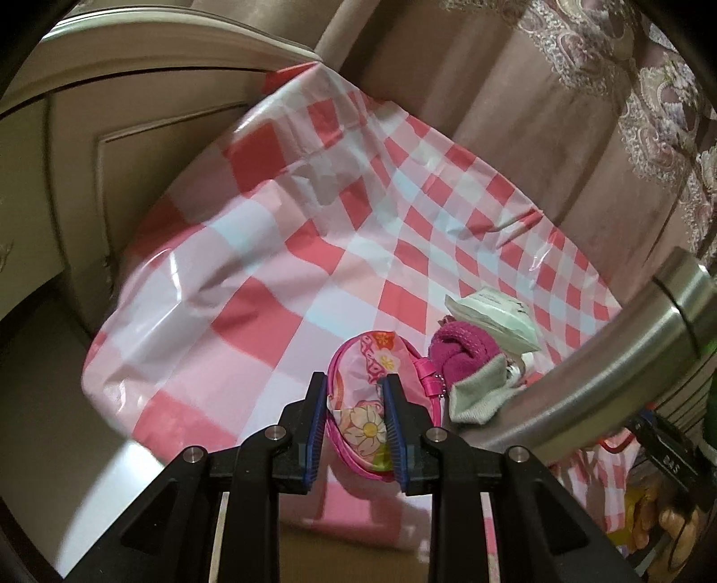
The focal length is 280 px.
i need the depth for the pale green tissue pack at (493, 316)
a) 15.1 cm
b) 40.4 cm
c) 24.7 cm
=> c
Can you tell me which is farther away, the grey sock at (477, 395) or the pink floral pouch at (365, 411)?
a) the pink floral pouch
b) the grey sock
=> b
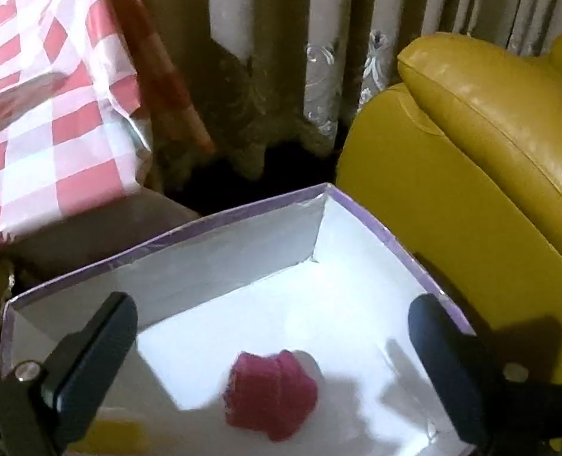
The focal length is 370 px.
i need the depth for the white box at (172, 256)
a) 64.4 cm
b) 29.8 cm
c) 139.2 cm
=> b
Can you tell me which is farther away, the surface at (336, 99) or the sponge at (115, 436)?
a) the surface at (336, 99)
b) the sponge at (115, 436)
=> a
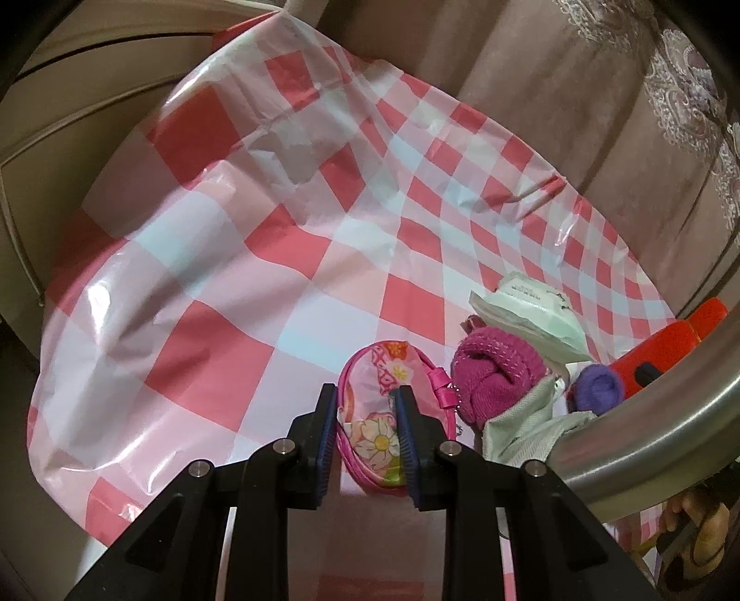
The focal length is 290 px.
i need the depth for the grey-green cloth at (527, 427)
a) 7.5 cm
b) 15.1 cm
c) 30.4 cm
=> b
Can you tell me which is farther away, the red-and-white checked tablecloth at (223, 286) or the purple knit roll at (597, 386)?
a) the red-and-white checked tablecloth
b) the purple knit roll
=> b
